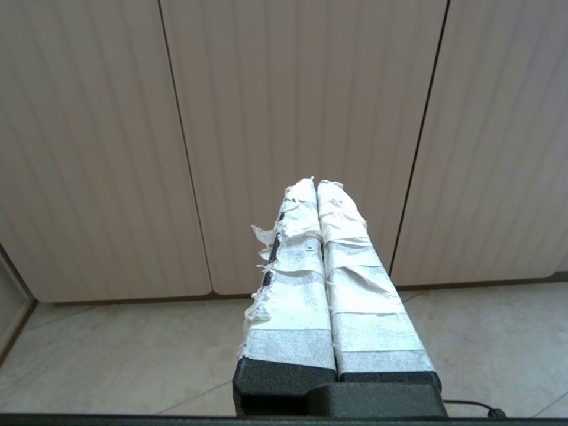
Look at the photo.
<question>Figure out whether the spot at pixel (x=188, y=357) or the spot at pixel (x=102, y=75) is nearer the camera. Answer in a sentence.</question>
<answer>The nearer to the camera, of the spot at pixel (x=102, y=75) and the spot at pixel (x=188, y=357), is the spot at pixel (x=102, y=75).</answer>
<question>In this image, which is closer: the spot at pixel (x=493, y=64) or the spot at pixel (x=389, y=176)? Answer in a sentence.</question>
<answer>Comparing the spot at pixel (x=493, y=64) with the spot at pixel (x=389, y=176), the nearer to the camera is the spot at pixel (x=493, y=64).</answer>
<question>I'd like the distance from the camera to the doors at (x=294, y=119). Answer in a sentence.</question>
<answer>Seen from the camera, the doors at (x=294, y=119) lies at a depth of 665 millimeters.</answer>
